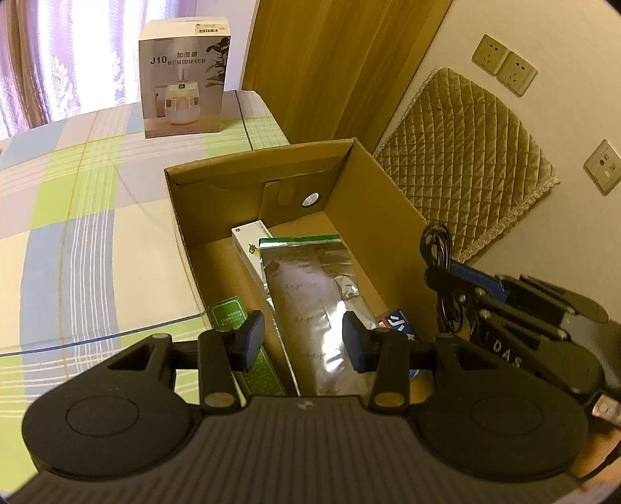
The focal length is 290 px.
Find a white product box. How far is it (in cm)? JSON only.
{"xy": [247, 235], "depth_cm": 32.5}
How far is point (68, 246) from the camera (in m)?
0.279
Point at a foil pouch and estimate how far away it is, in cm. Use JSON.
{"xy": [309, 275], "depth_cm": 24.8}
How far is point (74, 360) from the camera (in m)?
0.217
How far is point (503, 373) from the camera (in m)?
0.060
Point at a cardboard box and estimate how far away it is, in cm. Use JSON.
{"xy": [182, 53], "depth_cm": 31.3}
